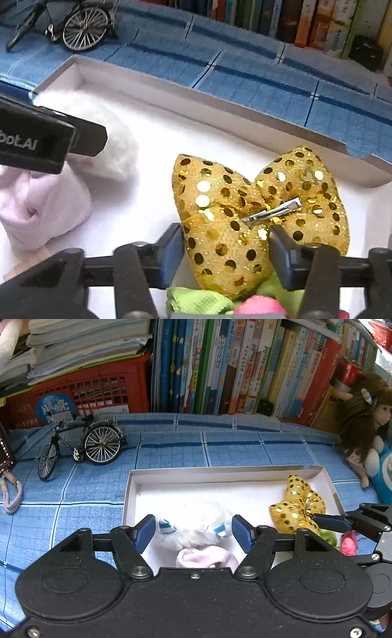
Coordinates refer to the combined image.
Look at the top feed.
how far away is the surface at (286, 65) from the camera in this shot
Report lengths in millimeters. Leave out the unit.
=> 308
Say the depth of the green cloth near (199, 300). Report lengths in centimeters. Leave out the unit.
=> 11
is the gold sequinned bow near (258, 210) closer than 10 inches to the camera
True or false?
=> true
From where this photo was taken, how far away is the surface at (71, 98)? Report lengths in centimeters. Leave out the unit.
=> 19
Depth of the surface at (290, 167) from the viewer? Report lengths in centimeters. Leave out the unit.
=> 18
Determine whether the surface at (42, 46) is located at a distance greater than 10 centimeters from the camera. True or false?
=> true
